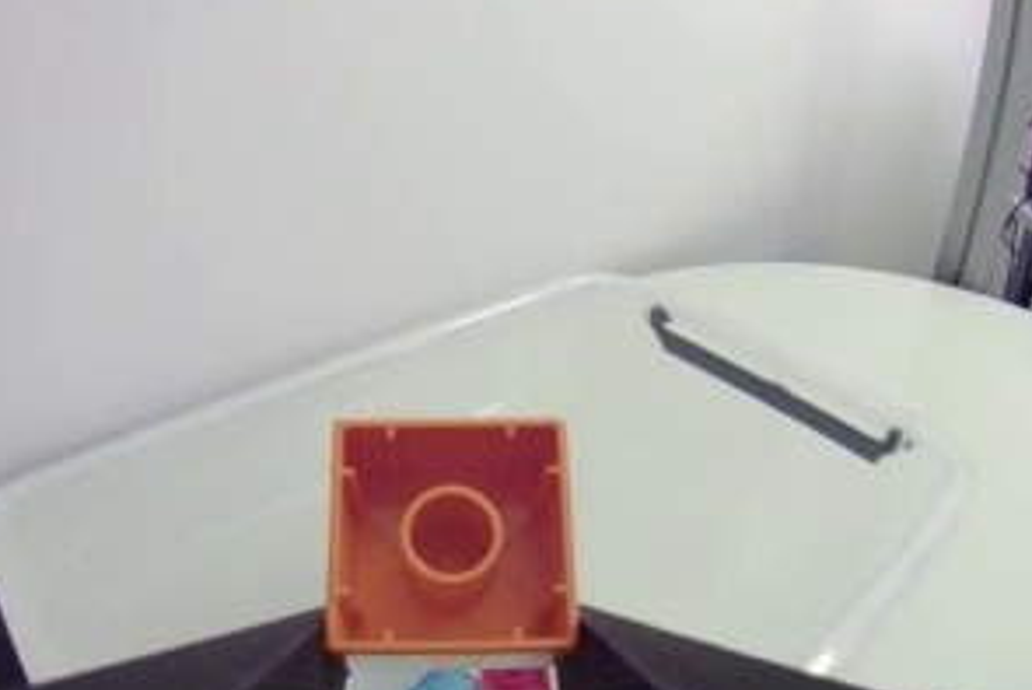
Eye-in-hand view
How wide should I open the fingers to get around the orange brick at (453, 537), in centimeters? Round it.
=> 3 centimeters
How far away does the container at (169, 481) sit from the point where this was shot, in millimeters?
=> 240 millimeters
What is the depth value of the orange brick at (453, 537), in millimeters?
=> 110 millimeters
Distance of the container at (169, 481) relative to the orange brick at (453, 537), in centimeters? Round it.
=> 16 centimeters
